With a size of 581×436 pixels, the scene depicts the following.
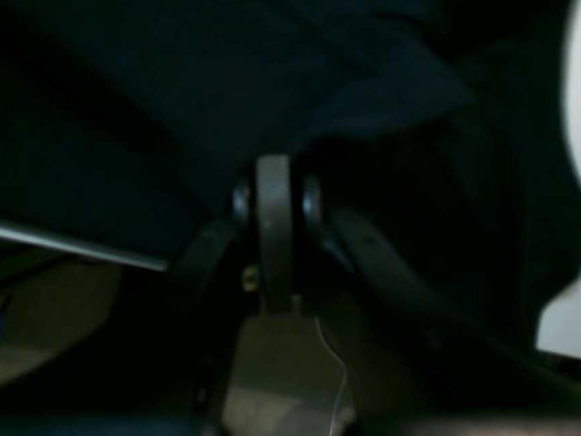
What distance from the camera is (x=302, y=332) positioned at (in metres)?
0.934

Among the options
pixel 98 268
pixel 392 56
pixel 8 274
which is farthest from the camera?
pixel 98 268

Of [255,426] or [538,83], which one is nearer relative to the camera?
[538,83]

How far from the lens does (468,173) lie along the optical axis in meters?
0.145

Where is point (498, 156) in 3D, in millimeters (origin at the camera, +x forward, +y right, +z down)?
(147, 83, -25)

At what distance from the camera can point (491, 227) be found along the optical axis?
0.148 m

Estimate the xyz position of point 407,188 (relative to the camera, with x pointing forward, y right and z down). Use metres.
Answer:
(0.144, 0.045, -0.012)

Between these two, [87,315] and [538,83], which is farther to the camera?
[87,315]

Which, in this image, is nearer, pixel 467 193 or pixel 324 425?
pixel 467 193

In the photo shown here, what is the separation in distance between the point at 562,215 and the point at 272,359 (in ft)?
2.871

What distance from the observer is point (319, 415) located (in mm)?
964

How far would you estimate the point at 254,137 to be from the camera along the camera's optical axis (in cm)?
13.8

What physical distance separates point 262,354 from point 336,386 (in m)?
0.209

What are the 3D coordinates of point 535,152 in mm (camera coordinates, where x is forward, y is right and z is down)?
(151, 100, -27)

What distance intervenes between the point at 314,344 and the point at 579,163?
0.849 metres

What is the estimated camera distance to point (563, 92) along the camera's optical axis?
15.8cm

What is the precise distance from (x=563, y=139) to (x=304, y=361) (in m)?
0.884

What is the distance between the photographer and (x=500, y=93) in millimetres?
149

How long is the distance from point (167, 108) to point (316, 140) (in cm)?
5.6

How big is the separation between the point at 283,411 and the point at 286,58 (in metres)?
0.984

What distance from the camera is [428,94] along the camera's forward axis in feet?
0.445

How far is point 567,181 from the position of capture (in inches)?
6.09

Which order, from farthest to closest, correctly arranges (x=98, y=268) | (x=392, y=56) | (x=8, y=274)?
1. (x=98, y=268)
2. (x=8, y=274)
3. (x=392, y=56)
